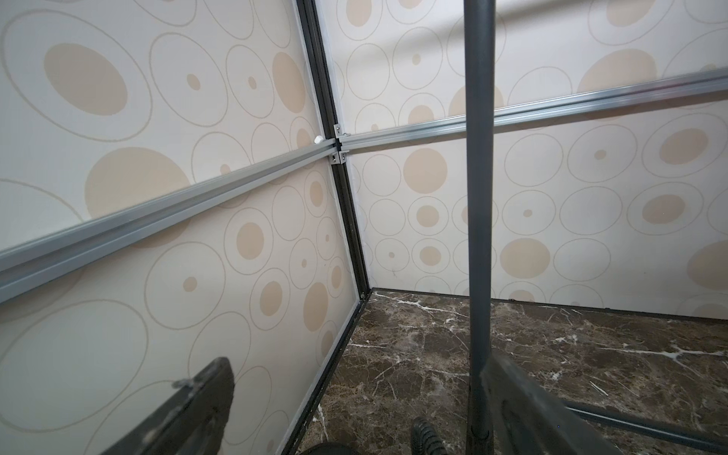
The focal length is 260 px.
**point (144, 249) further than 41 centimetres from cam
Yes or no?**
No.

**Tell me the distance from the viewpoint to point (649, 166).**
It's about 48.0 centimetres away.

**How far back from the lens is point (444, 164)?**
60.2 centimetres or so.

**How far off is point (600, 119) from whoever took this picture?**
It's 47.5 centimetres away.

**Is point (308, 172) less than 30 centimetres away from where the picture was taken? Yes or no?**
No.

